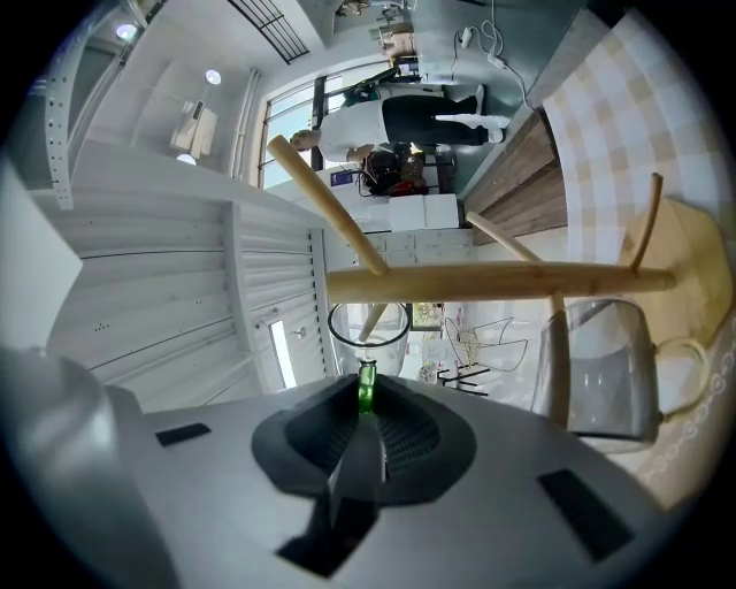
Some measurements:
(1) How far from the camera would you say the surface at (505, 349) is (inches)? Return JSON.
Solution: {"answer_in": 61.4}
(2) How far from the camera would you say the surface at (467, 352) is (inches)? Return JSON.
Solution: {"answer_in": 103.4}
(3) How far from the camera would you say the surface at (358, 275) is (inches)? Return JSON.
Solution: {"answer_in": 3.4}
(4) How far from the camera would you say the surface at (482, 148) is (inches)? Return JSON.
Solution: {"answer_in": 46.3}
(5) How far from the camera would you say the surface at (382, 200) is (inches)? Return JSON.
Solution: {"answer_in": 113.2}
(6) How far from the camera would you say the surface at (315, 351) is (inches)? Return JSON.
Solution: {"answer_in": 132.8}
